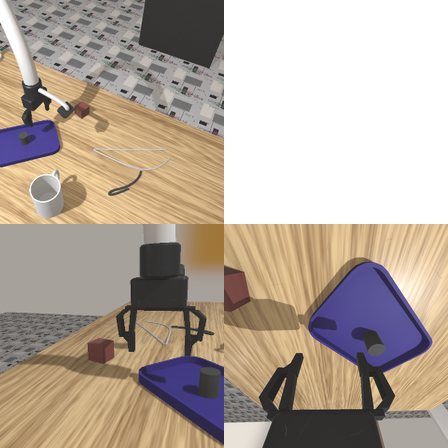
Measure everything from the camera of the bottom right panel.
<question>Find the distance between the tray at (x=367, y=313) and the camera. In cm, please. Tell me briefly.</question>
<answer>Around 17.0 cm.</answer>
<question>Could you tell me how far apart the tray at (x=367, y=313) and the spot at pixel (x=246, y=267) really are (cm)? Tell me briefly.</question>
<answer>About 17.8 cm apart.</answer>
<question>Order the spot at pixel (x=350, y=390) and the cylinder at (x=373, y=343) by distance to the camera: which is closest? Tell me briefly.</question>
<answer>The cylinder at (x=373, y=343) is closer.</answer>
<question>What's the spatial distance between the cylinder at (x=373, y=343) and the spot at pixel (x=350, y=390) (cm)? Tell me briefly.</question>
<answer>~24.2 cm</answer>
